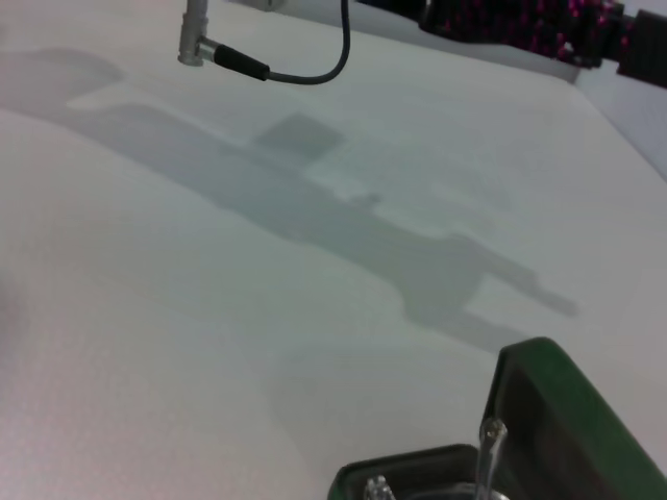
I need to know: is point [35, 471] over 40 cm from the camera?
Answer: No
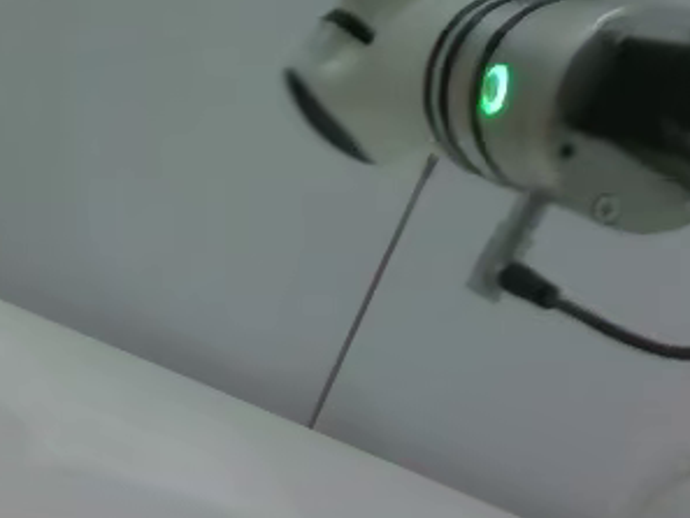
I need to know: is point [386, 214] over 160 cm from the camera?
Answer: No
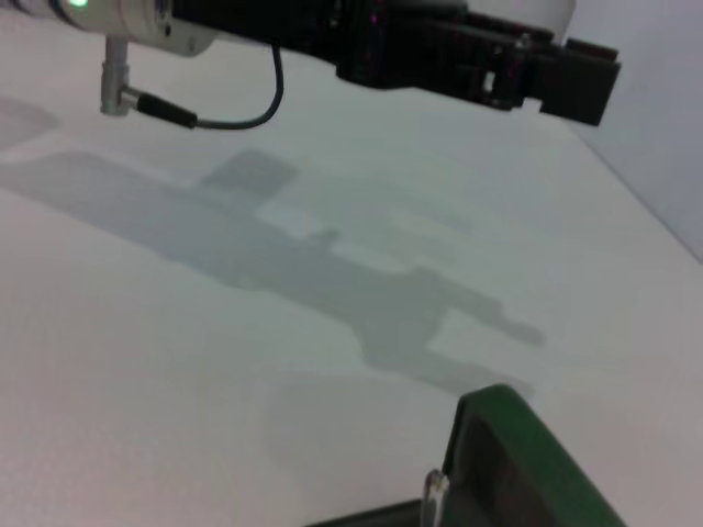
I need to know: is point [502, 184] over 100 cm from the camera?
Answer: No
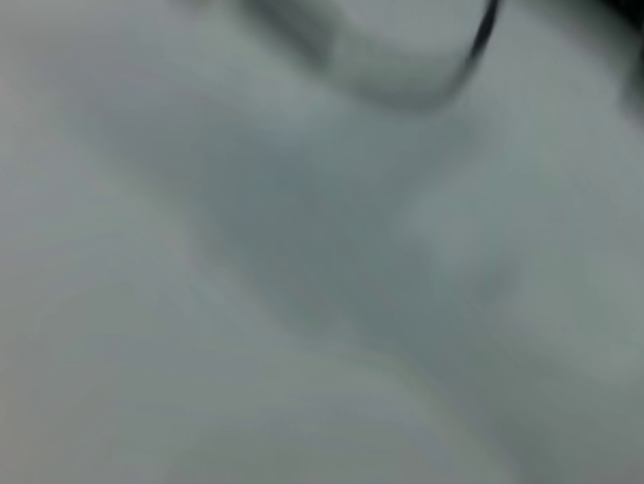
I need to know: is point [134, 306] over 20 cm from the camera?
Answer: Yes
